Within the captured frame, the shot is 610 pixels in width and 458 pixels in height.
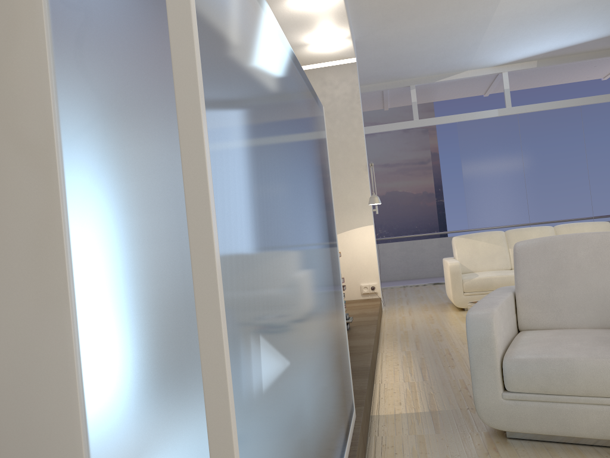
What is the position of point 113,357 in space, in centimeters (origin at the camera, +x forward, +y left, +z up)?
(76, 27, -18)

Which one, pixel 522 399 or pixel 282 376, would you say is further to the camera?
pixel 522 399

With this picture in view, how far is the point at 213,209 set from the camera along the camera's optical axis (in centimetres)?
74

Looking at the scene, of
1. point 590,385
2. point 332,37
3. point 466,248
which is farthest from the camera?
point 466,248

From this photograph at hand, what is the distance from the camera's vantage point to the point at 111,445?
754 mm

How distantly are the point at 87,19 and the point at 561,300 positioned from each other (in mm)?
2624

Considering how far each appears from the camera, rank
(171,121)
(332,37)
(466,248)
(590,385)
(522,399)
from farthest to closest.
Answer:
(466,248) > (332,37) > (522,399) > (590,385) > (171,121)

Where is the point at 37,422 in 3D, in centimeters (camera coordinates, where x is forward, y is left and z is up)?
(76, 39, -28)

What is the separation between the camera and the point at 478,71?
29.5 ft

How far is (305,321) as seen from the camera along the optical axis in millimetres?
1370

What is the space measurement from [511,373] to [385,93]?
7.92m

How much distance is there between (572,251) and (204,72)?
100 inches

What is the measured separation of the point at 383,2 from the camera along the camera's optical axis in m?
6.03

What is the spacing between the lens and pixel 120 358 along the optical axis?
0.75 m

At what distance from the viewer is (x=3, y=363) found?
78cm

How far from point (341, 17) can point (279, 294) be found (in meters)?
4.98

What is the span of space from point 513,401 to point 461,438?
11.6 inches

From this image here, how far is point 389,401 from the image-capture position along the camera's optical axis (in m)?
3.05

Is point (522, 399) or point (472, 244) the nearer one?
point (522, 399)

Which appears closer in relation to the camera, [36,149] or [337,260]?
[36,149]

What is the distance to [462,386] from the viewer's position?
319cm

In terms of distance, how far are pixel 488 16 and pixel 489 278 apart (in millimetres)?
3374

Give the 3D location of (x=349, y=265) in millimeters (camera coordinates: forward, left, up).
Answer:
(6749, -567, -468)
